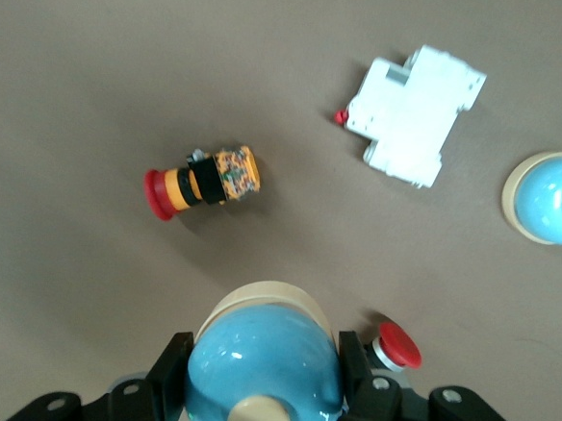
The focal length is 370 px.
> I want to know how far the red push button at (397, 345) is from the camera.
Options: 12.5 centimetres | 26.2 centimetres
26.2 centimetres
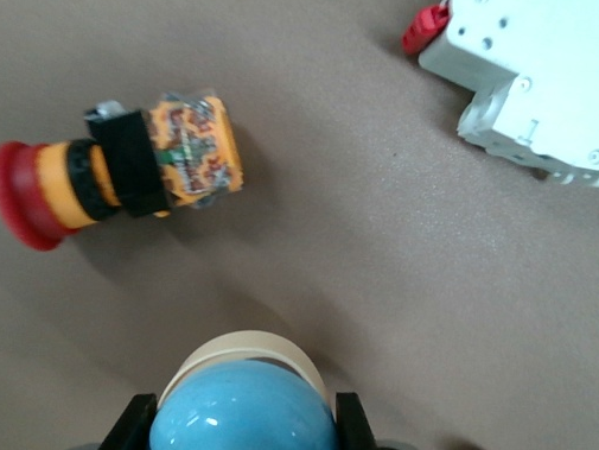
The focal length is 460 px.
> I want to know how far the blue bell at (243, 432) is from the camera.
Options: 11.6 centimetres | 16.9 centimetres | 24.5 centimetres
11.6 centimetres
